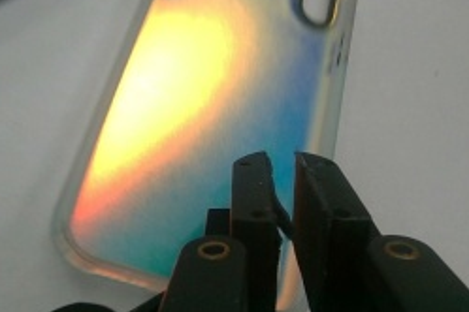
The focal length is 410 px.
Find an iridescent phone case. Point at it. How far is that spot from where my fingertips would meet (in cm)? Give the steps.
Where the fingertips would meet: at (275, 189), depth ≈ 11.2 cm
Iridescent phone case: at (223, 93), depth ≈ 13.6 cm
Ahead = object depth − fingertip depth = 13.6 − 11.2 = 2.4 cm
Right of the fingertips ≈ -1.5 cm
Down from the fingertips ≈ -3.2 cm
Straight-line distance = √(ahead² + right² + down²) = √(2.4² + (-1.5)² + (-3.2)²) = 4.3 cm
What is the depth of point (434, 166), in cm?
17.1
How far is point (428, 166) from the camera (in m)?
0.169
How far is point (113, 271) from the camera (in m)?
0.107
